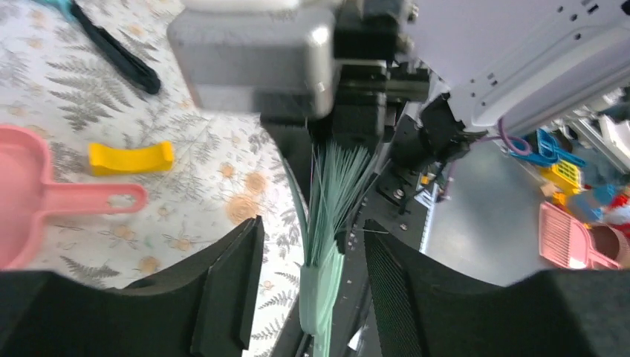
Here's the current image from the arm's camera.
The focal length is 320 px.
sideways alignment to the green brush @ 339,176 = Right 13 mm.
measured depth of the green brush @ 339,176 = 155 mm.
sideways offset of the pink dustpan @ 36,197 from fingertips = Left 257 mm.
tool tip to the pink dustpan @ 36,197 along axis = 95 mm.
